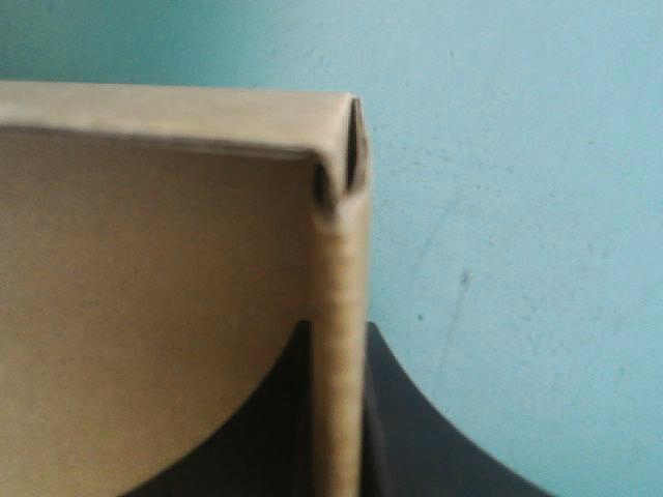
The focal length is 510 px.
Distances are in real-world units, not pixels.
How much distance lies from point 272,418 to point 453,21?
31.9cm

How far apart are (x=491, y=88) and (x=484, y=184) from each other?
0.064 m

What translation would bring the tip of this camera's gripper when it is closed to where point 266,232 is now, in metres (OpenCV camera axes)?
(-0.021, -0.030, 0.034)

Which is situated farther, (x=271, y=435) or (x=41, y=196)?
(x=41, y=196)

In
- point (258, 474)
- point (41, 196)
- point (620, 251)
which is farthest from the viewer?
point (620, 251)

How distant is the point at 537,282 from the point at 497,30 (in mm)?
166

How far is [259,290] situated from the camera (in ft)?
0.529

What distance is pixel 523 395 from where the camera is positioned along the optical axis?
0.319 metres

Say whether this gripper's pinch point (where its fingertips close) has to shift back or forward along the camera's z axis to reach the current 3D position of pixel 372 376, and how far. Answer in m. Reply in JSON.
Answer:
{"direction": "back", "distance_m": 0.029}

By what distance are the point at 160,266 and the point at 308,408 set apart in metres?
0.093

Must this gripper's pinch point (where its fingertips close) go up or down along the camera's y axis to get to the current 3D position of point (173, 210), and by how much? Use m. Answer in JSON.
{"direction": "up", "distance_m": 0.036}

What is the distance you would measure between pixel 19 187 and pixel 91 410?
7.6 cm

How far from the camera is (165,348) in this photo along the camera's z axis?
0.547ft

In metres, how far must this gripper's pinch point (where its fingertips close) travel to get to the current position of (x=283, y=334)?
0.046

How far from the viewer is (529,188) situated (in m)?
0.330

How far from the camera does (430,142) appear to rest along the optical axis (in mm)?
331

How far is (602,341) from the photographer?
1.058 feet

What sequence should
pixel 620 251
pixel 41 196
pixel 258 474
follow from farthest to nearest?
pixel 620 251, pixel 41 196, pixel 258 474

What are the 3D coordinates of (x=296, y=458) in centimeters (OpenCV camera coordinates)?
(-0.4, 3.1, 6.8)

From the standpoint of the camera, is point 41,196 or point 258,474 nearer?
point 258,474

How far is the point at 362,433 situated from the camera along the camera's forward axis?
0.277 feet

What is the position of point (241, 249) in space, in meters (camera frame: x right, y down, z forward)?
(-0.027, 0.008, 0.158)

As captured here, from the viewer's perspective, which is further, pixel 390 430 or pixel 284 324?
pixel 284 324

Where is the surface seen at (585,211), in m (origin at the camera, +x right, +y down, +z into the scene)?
(0.163, -0.008, 0.329)

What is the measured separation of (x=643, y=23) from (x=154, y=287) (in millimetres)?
353

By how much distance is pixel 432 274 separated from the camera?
32.3 centimetres

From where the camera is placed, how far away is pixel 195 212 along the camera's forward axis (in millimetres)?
154
